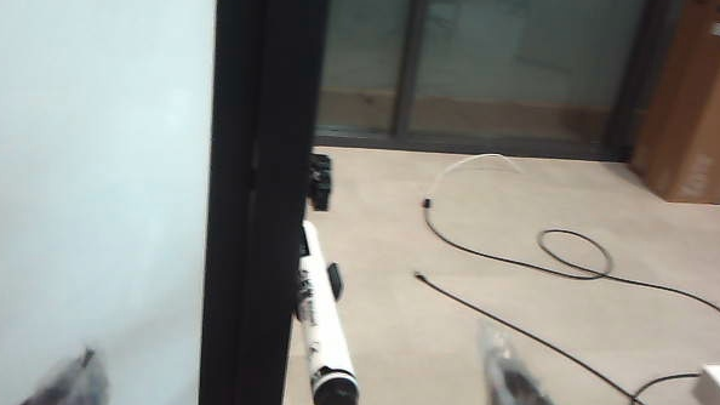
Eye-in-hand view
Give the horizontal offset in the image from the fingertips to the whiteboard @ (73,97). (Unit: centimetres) left: 8.6cm
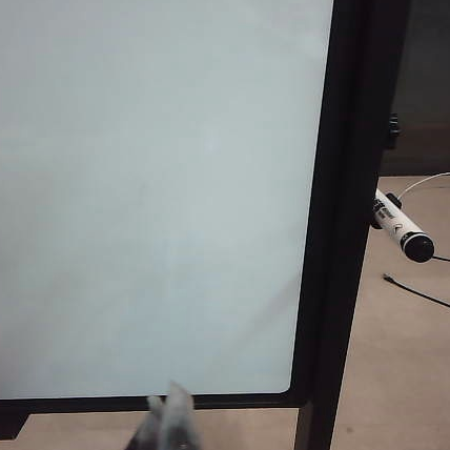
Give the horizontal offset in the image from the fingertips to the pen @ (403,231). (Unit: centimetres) right: 11.2cm
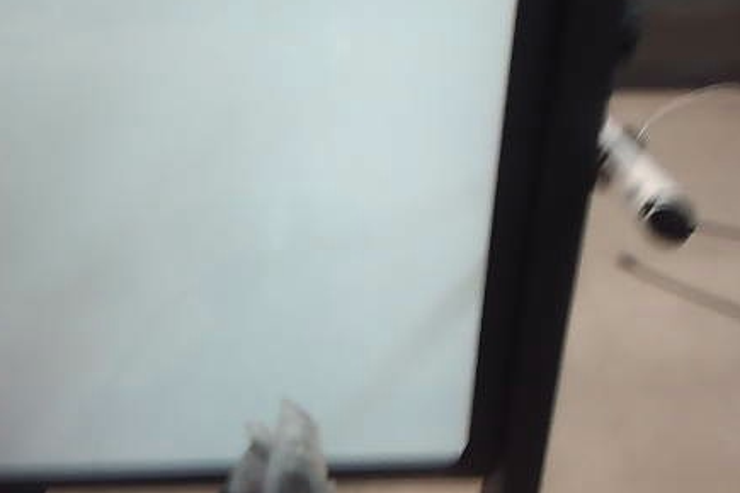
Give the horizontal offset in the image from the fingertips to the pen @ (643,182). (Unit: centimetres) right: 11.1cm
